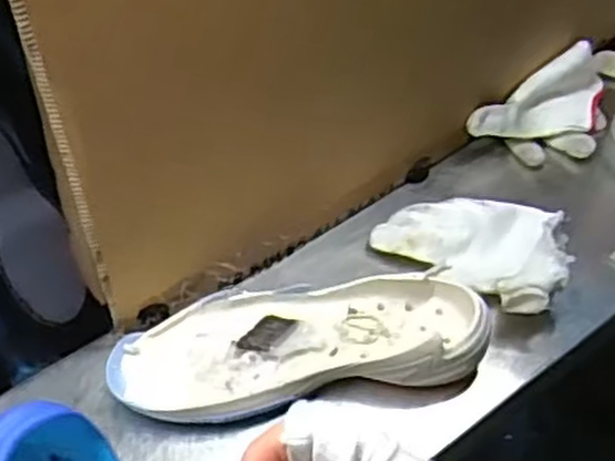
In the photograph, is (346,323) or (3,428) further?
(346,323)

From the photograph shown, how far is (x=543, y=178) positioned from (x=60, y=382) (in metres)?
0.521

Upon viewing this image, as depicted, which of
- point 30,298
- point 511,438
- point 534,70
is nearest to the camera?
point 30,298

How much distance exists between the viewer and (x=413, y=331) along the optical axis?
677 mm

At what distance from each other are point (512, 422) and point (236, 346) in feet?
2.322

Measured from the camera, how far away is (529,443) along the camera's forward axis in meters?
1.213

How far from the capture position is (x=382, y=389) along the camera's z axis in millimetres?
664

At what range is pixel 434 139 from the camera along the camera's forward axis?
2.661 feet

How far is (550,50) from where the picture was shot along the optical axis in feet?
2.819

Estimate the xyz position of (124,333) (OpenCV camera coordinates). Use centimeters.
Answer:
(-14.5, 8.1, 67.0)

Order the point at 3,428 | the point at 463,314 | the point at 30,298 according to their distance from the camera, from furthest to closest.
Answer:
1. the point at 30,298
2. the point at 463,314
3. the point at 3,428

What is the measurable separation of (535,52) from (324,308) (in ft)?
1.166

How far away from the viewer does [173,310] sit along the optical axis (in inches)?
27.01

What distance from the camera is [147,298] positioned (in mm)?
673

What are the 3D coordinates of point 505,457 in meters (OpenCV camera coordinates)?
(0.288, 0.330, 1.252)

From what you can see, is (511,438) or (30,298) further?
(511,438)

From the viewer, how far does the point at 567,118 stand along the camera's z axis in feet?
2.831

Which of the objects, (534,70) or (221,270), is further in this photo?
(534,70)

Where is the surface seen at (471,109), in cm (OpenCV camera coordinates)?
(15.5, -11.5, 81.6)

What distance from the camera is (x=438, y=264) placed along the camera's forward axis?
0.721 meters

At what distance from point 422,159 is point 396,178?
32mm

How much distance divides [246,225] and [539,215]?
0.260 m

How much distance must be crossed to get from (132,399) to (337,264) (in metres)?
0.218
